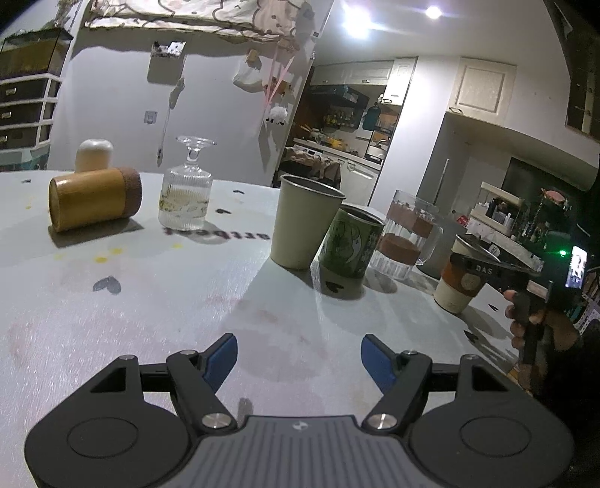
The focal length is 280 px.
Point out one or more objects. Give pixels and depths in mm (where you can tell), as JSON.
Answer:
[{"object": "upside-down glass", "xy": [186, 197]}, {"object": "beige cup", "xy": [302, 222], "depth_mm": 311}, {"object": "white table", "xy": [150, 300], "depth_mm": 212}, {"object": "wooden cup", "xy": [94, 203], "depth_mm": 256}, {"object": "green can", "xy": [351, 250], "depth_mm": 358}, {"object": "glass mug", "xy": [407, 240]}]

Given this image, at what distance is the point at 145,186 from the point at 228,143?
2.592 feet

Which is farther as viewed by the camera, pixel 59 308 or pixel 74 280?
pixel 74 280

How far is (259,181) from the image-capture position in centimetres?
132.3

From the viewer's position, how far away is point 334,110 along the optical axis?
3.146 m

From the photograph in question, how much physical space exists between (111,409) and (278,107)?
1.335 m

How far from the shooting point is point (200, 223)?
36.9 centimetres

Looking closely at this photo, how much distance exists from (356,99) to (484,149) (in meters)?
1.581

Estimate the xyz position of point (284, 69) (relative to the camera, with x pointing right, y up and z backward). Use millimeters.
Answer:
(-67, 937, -1033)

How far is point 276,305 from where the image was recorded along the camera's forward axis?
0.268m

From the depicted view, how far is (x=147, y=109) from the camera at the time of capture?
88.7 centimetres

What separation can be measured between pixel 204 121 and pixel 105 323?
1146mm

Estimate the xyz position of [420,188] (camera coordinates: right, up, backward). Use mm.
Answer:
(847, 602, -1767)

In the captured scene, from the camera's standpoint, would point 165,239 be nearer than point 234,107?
Yes

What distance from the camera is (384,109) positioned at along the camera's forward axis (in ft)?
7.295

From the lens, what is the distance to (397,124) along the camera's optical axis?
1.884 meters

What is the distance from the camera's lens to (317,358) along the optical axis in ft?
0.714

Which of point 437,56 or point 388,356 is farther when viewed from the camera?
point 437,56
